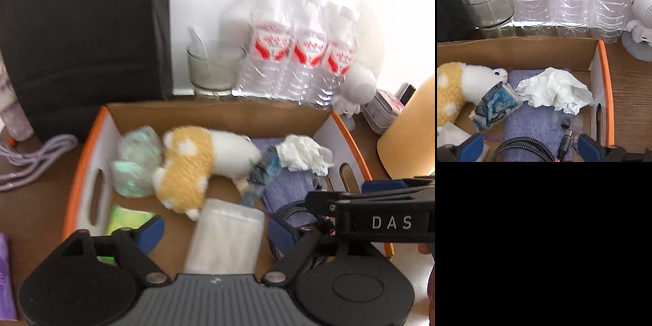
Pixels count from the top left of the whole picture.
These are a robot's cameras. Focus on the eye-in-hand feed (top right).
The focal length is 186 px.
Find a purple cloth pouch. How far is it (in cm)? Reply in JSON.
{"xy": [535, 125], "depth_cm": 23.1}
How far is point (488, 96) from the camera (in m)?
0.21
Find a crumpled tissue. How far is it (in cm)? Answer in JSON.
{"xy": [555, 90], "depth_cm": 22.2}
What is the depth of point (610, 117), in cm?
16.5
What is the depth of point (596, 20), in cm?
26.5
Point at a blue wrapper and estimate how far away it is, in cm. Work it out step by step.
Pixel: (498, 105)
Edges: (472, 122), (514, 90)
Apparent span = √((514 − 472)² + (122 − 90)²) = 53 px
Real span ≈ 6.5 cm
Distance = focal length × real span / apparent span = 186 × 6.5 / 53 = 22.8 cm
